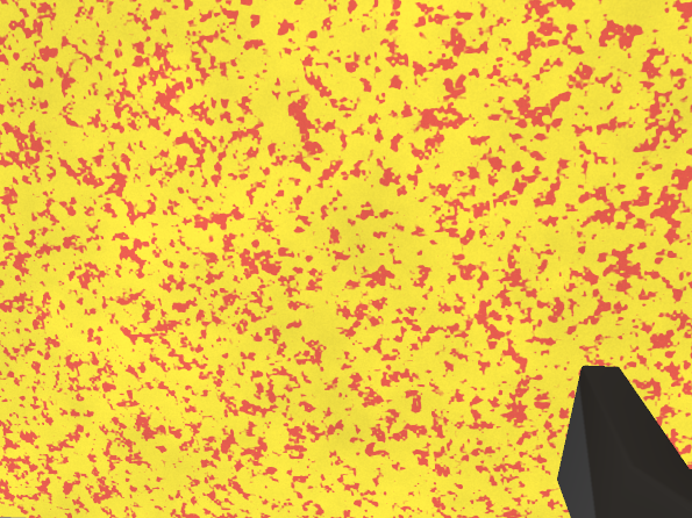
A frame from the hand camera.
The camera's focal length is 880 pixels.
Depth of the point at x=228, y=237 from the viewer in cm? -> 34.3 centimeters
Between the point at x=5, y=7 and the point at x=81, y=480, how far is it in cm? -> 21.0 centimeters
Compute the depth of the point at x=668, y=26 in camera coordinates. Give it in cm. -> 29.4 centimeters
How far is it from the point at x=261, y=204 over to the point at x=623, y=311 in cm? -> 14.1 centimeters
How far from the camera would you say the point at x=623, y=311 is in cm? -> 32.9 centimeters
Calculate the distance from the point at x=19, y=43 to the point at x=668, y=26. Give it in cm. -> 23.3 centimeters
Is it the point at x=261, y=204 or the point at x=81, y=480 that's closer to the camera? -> the point at x=261, y=204
